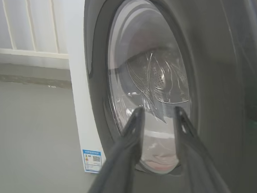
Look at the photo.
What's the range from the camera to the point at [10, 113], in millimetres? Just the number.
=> 1231
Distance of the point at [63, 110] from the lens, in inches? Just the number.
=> 50.0
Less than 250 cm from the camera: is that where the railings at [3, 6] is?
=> yes
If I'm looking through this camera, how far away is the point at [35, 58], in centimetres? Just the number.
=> 177.9
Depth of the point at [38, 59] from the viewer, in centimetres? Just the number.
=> 178.0
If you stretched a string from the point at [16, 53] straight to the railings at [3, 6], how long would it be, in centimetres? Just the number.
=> 38.4
